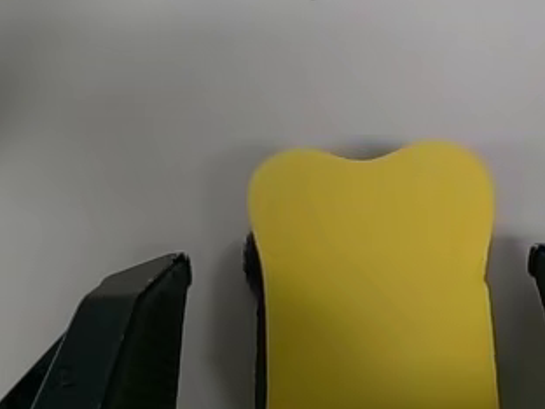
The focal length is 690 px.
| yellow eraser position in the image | x=378, y=373 |
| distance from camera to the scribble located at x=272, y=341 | scribble not visible |
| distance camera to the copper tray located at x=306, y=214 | not visible |
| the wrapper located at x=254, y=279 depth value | not visible |
